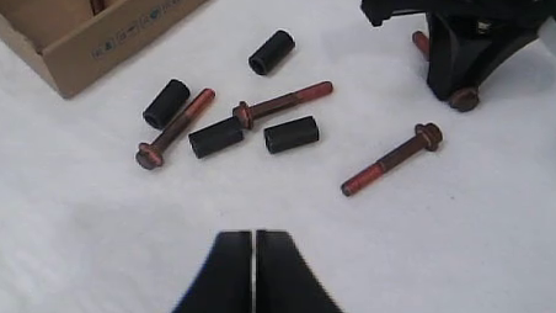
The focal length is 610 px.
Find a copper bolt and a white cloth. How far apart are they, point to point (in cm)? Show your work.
Copper bolt: at (247, 115), depth ~ 40.4 cm
White cloth: at (22, 256), depth ~ 37.3 cm
Offset across the image ~ 16.2 cm
Depth offset = 40.4 - 37.3 = 3.1 cm
Distance = sqrt(offset across the image**2 + depth offset**2) = sqrt(16.2**2 + 3.1**2) = 16.5 cm
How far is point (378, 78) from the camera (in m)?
0.429
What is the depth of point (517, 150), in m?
0.388
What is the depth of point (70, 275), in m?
0.363
